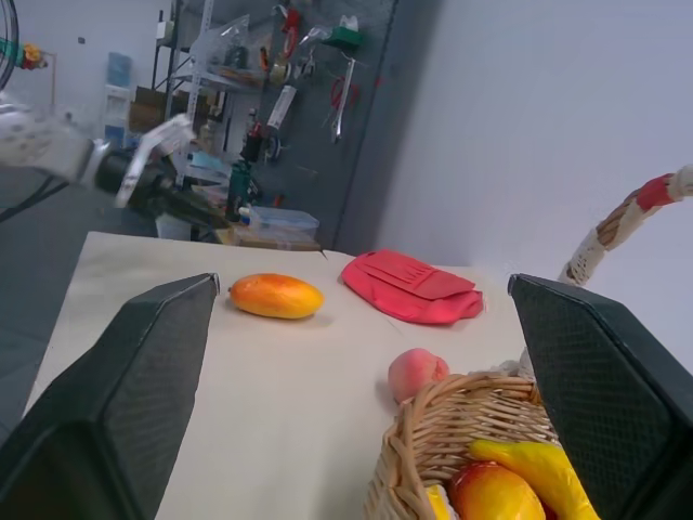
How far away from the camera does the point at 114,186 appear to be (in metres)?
0.44

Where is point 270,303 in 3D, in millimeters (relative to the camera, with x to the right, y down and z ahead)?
(-83, 52, 498)

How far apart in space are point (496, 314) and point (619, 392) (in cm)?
72.0

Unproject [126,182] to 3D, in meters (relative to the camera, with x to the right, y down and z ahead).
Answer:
(-0.220, -0.078, 0.433)

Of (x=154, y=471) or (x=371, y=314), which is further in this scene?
(x=371, y=314)

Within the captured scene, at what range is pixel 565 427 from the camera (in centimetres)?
7.8

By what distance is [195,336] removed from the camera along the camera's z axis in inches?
3.39

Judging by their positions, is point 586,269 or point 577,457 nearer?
point 577,457

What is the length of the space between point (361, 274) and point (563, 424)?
637mm

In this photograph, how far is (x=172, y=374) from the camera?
73 mm

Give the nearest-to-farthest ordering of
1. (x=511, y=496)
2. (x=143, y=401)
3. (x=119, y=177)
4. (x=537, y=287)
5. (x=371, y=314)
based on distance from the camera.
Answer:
(x=143, y=401)
(x=537, y=287)
(x=511, y=496)
(x=119, y=177)
(x=371, y=314)

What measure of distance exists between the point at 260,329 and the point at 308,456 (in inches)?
7.98

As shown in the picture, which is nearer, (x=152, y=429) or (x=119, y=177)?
(x=152, y=429)

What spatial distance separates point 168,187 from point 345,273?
33.6 cm

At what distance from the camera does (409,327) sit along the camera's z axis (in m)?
0.61

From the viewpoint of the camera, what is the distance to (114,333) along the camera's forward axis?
66 millimetres

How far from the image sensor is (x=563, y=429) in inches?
3.09

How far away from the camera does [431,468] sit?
11.10 inches

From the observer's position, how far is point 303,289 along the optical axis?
520mm

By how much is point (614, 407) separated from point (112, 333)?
78 millimetres

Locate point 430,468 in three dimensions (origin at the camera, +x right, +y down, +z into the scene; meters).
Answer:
(0.059, 0.139, 0.282)

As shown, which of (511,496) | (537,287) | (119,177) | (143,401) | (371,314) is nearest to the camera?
(143,401)
